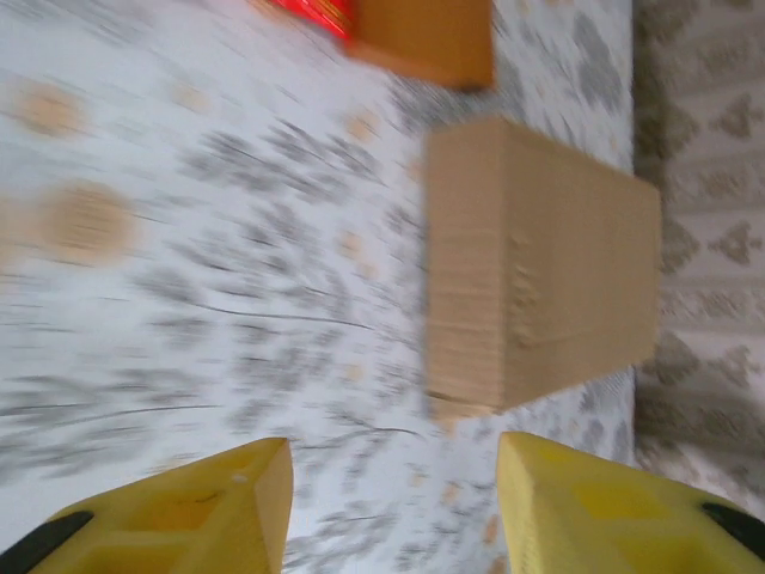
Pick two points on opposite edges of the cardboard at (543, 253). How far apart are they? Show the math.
Real size ≈ 15.5 cm
Edge pixels: (543, 136), (543, 395)
Apparent size = 395 - 136 = 259 px
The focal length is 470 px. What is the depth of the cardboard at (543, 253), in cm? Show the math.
Depth = focal length * real size / apparent size = 470 * 15.5 / 259 = 28.1 cm
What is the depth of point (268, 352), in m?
0.21
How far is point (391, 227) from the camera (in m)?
0.27
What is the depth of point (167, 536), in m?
0.06
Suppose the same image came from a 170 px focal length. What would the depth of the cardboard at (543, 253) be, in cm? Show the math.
Depth = focal length * real size / apparent size = 170 * 15.5 / 259 = 10.2 cm
